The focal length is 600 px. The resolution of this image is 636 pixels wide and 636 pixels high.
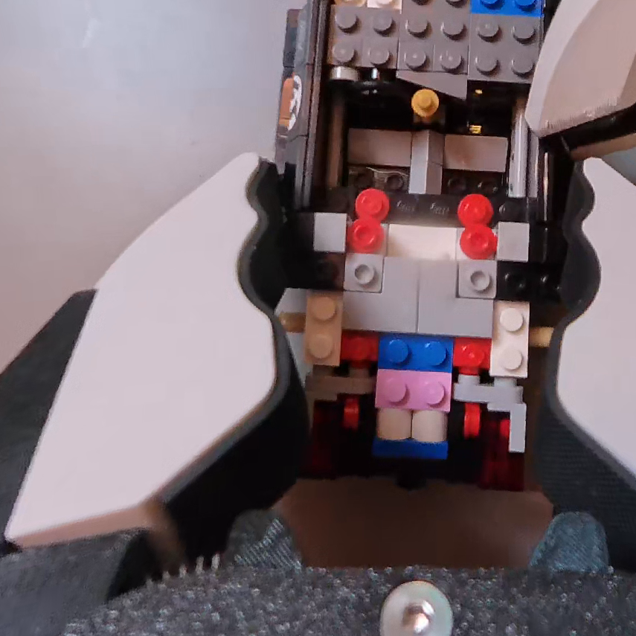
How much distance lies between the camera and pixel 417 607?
56 millimetres

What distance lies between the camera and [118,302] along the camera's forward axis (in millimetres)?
93

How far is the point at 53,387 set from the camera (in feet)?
0.271

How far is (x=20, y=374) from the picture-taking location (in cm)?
8.5

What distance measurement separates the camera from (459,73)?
0.122 m

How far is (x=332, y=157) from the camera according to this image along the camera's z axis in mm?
134
